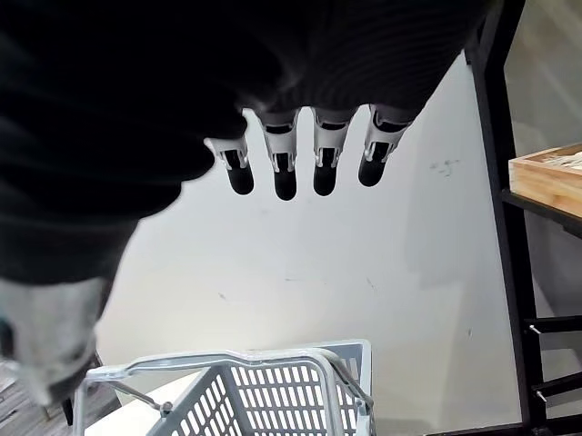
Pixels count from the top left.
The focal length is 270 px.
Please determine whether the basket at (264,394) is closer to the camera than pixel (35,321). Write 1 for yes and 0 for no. 0
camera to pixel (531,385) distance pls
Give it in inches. I'd estimate 24.2 inches.
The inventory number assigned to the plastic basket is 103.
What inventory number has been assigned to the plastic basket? The plastic basket has been assigned inventory number 103.
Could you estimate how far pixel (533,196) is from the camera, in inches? 16.3 inches, roughly.
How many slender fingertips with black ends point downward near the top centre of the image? There are four such fingertips.
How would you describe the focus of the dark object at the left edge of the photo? Blurred and out of focus.
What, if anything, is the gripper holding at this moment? The gripper does not appear to be holding anything.
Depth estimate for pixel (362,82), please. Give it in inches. Estimated at 3.0 inches.
